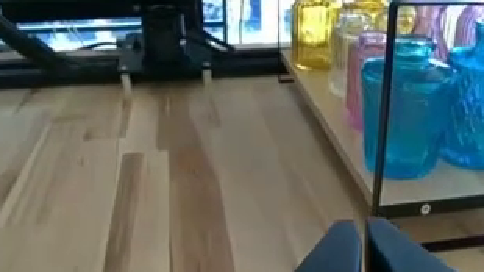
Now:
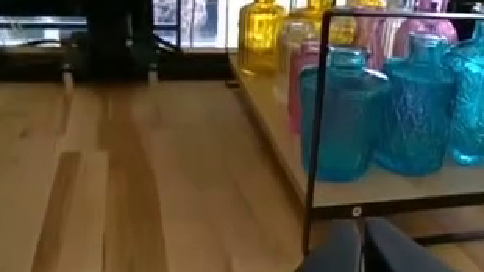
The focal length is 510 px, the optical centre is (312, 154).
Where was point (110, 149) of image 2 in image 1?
[169, 149]
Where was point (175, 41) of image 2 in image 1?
[223, 38]
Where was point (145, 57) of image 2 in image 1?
[199, 55]
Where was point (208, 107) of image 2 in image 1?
[263, 103]
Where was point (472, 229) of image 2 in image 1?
out of view
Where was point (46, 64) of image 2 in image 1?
[103, 67]
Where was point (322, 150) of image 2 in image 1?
[387, 146]
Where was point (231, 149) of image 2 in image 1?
[289, 146]
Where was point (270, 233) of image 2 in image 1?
hidden
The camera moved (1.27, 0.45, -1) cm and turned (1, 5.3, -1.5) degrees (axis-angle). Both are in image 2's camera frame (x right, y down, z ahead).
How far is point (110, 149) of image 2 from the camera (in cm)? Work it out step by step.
Match in image 1: (169, 149)
Lens distortion: small
With the camera's turn undone = (169, 149) rotated by (-1, -5.3, 1.5) degrees = (117, 153)
Shift in x = 117 - 110 = 7 px, too small to triangulate
Depth ~ 51.0 cm
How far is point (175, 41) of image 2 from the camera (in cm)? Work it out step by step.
Match in image 1: (223, 38)
Lens distortion: small
With the camera's turn undone = (223, 38) rotated by (-1, -5.3, 1.5) degrees = (177, 42)
Shift in x = 177 - 175 = 2 px, too small to triangulate
Depth ~ 80.9 cm
